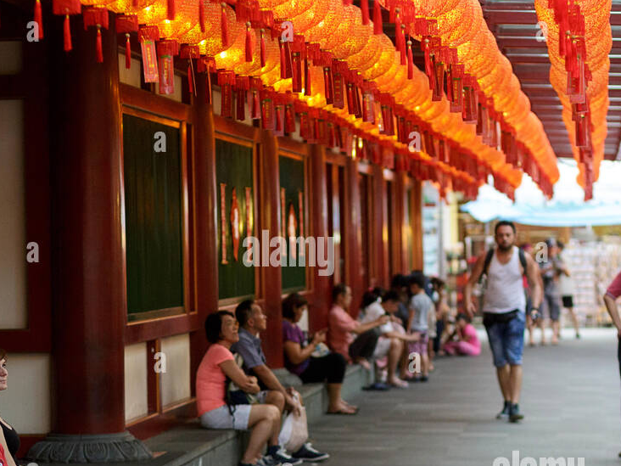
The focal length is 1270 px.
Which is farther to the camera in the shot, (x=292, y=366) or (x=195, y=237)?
(x=292, y=366)

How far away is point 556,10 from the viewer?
6654mm

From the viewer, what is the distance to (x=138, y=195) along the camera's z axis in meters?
9.64

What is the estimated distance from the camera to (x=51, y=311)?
337 inches

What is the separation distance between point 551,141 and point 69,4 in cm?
1773

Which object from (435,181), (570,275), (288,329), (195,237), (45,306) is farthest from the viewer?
(570,275)

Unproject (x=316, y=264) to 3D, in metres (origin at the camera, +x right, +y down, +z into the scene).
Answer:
(0.07, 0.42, 17.03)

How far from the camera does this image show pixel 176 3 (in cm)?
643

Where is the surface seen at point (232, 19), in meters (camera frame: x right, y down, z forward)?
(-0.45, -1.21, 7.32)

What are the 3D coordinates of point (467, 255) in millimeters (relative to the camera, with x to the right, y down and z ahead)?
(3796, 556, 30844)

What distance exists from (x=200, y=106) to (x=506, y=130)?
3.34 m

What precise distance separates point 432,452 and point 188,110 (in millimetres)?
3594

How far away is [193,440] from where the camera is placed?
9.45 m

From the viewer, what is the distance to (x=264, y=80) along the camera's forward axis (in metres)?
8.33

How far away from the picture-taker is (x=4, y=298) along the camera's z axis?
865 cm

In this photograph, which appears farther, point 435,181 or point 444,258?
point 444,258

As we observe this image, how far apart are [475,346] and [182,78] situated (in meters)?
11.9

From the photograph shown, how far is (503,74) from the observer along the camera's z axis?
32.7ft

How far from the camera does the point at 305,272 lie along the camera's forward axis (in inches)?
657

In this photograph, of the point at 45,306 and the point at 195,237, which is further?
the point at 195,237

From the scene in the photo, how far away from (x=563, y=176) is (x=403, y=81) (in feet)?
47.9

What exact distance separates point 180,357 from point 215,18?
14.6 feet

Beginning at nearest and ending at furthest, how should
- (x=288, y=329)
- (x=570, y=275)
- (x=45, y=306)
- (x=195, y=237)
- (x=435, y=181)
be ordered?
(x=45, y=306)
(x=195, y=237)
(x=288, y=329)
(x=435, y=181)
(x=570, y=275)
